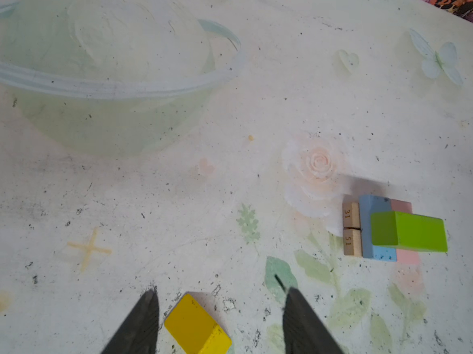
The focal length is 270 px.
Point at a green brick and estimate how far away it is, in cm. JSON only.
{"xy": [398, 229], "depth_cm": 24.4}
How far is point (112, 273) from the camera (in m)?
0.219
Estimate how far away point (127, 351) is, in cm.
6.8
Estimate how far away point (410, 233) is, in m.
0.247
